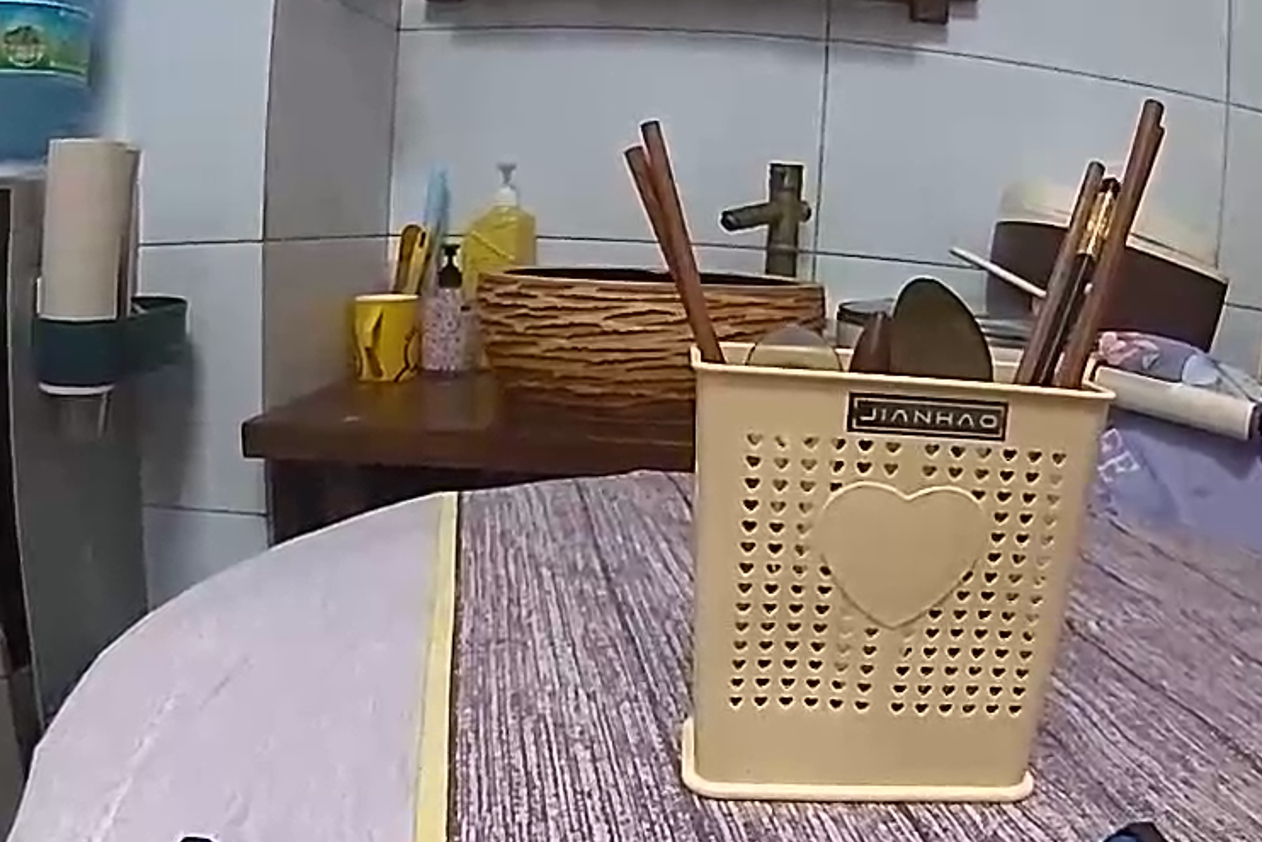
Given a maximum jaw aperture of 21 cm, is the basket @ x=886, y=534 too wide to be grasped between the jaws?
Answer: No.
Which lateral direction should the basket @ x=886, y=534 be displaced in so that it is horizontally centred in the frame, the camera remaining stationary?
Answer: Left.
